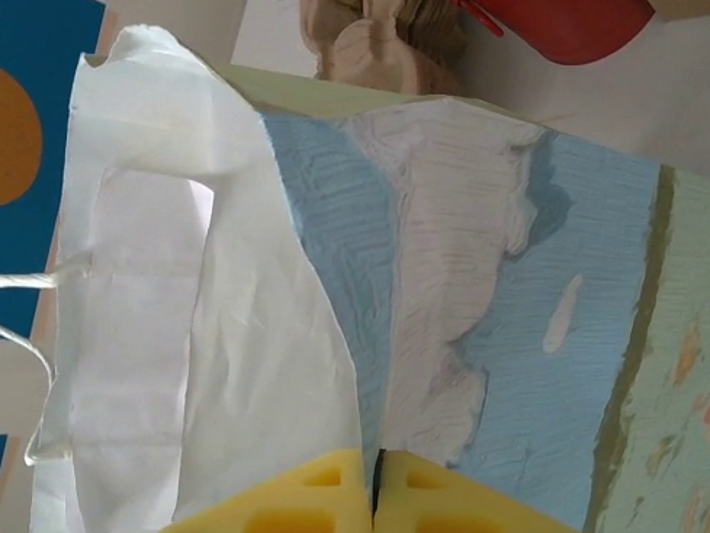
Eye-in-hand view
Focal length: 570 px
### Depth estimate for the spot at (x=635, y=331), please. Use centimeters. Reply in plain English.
The spot at (x=635, y=331) lies at roughly 16.0 cm from the camera.

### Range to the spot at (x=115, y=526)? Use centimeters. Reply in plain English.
In this image, the depth of the spot at (x=115, y=526) is roughly 20.0 cm.

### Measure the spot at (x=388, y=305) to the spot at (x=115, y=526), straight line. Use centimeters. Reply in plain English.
Measured point to point, the spot at (x=388, y=305) and the spot at (x=115, y=526) are 16.5 cm apart.

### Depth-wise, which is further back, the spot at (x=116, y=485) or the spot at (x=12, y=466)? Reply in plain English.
Of the pair the spot at (x=116, y=485) and the spot at (x=12, y=466), the one farther out is the spot at (x=12, y=466).

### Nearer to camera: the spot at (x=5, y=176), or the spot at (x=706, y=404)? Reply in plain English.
Of the spot at (x=5, y=176) and the spot at (x=706, y=404), the camera is closer to the spot at (x=706, y=404).

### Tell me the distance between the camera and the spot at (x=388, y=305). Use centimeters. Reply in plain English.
The spot at (x=388, y=305) is at a depth of 9.2 cm.

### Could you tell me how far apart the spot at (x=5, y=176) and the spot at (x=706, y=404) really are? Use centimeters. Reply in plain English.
The 3D distance between the spot at (x=5, y=176) and the spot at (x=706, y=404) comes to 70.0 cm.

